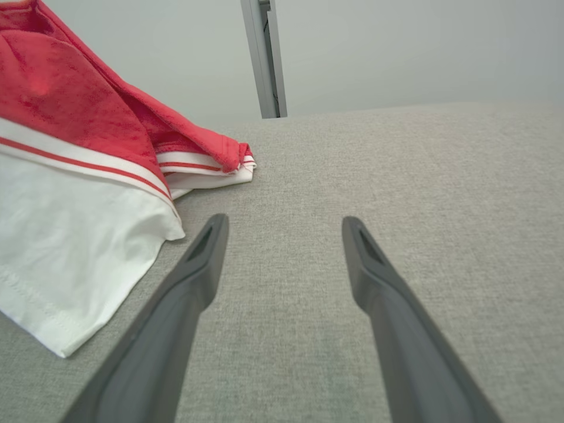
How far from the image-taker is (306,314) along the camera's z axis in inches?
6.31

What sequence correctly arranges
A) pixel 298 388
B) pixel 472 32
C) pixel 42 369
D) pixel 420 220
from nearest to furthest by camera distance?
pixel 298 388 → pixel 42 369 → pixel 420 220 → pixel 472 32

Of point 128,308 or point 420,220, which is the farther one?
point 420,220

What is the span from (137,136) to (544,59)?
2.568ft

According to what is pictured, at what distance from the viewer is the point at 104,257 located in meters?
0.186

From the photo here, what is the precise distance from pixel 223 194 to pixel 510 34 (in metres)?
0.676

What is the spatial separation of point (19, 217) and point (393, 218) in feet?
0.766

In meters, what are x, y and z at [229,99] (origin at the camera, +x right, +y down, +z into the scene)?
(-0.124, -0.266, 0.683)

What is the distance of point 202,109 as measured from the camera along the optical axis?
70.2 centimetres

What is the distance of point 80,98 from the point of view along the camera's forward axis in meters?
0.179

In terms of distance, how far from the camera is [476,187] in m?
0.222

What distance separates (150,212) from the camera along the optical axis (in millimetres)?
197

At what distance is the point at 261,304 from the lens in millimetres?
168

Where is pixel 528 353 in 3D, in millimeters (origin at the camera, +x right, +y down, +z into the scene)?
(118, 68, 130)

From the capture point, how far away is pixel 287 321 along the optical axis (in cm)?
15.9

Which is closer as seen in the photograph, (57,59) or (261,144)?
(57,59)

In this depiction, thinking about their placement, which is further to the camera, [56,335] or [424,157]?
[424,157]

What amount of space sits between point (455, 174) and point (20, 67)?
311 mm

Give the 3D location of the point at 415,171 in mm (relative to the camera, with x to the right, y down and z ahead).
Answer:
(116, -35, 247)

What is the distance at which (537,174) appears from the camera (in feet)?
0.746

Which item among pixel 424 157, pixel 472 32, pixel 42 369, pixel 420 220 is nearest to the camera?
pixel 42 369

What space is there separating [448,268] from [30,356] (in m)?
0.250

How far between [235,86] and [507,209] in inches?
23.97
